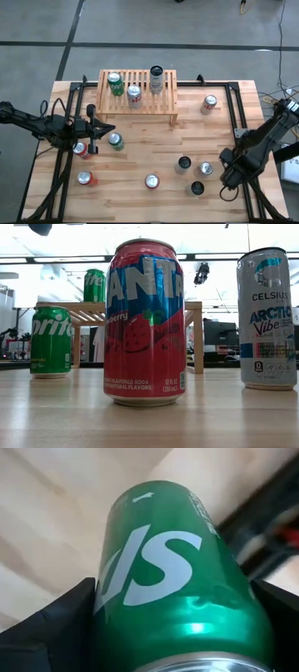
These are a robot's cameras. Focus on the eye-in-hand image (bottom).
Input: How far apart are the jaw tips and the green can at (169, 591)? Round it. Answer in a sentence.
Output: The gap from the gripper tips to the green can at (169, 591) is around 4 centimetres.
